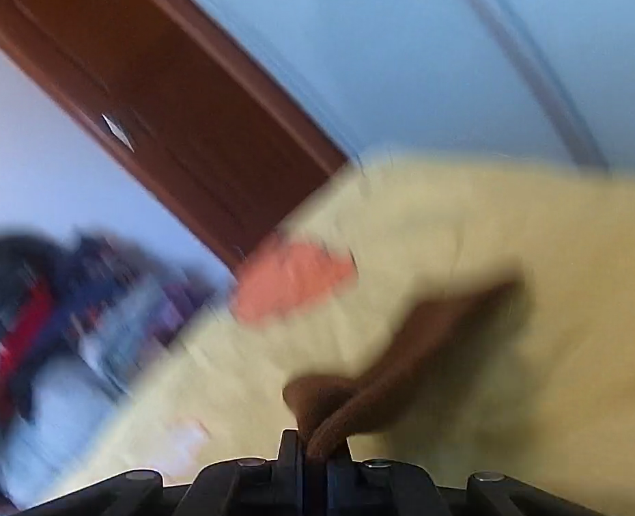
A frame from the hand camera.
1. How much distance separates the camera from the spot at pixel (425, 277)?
About 24.8 cm.
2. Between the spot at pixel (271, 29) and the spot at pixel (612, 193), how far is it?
About 92.0 cm.
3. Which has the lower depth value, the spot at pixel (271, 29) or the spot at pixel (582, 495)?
The spot at pixel (582, 495).
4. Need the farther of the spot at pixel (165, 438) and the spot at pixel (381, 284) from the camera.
The spot at pixel (165, 438).
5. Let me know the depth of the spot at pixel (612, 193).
About 18.9 cm.
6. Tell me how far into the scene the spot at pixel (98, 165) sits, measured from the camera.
About 206.2 cm.
